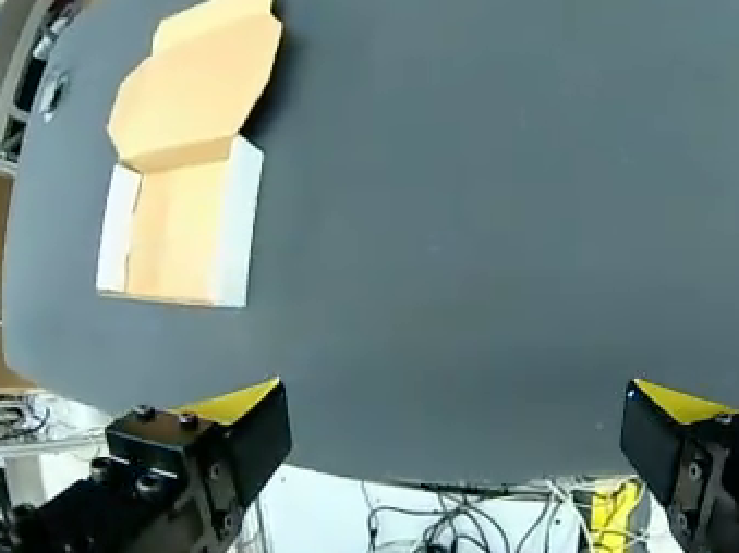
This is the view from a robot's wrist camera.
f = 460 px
Question: Of the spot at (299, 327) and the spot at (659, 168), which is a longer way from the camera? Format: JSON
Answer: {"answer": "spot at (299, 327)"}

Question: Does the spot at (609, 460) or the spot at (158, 173) sit farther from the camera? Format: JSON
Answer: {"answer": "spot at (158, 173)"}

Question: Depth estimate for the spot at (465, 244), please. [centimeters] Format: JSON
Answer: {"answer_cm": 31.6}

Question: Identify the one closer to the camera: the spot at (609, 336) or the spot at (201, 266). Format: JSON
Answer: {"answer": "spot at (609, 336)"}

Question: Tell me the distance from the viewpoint to the box at (182, 201). [centimeters] Format: JSON
Answer: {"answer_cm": 44.7}

Question: Any idea how far the box at (182, 201) is from the spot at (299, 327), in centimeters? Format: JSON
Answer: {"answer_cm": 19.8}

